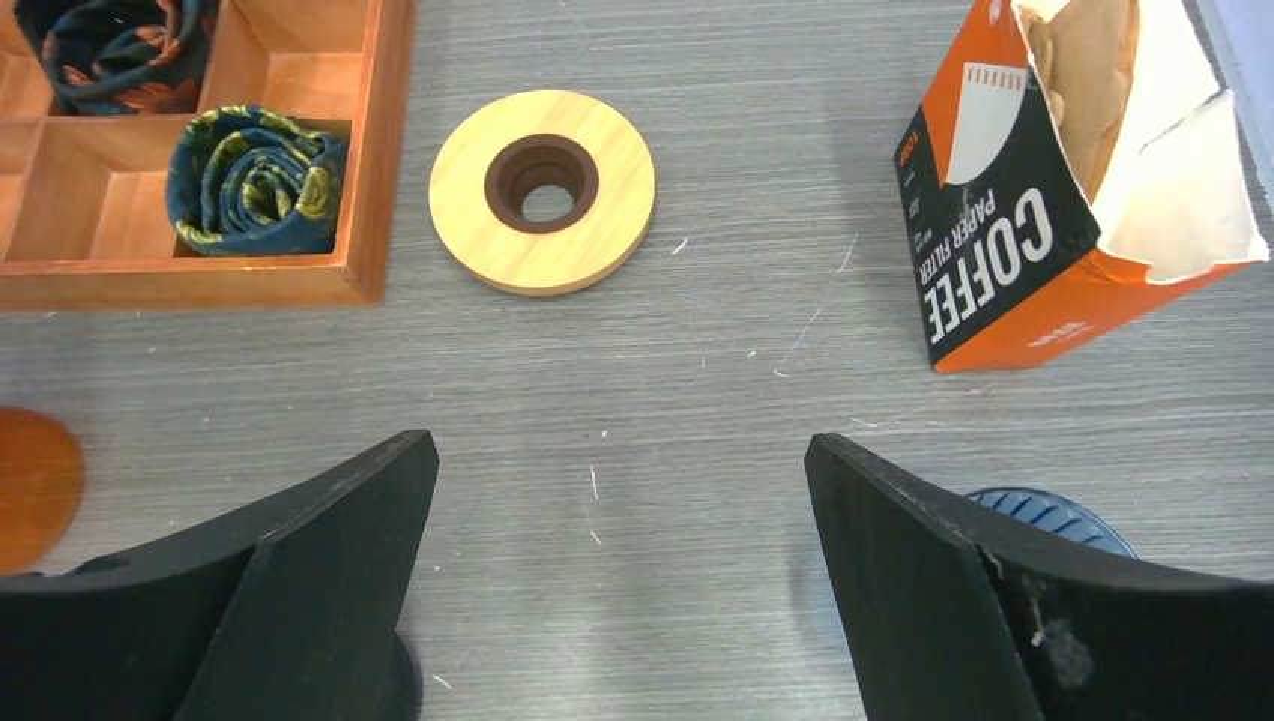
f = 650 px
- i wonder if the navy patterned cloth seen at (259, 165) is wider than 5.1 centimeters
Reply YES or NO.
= YES.
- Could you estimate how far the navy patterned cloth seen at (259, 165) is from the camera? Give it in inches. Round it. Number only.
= 13
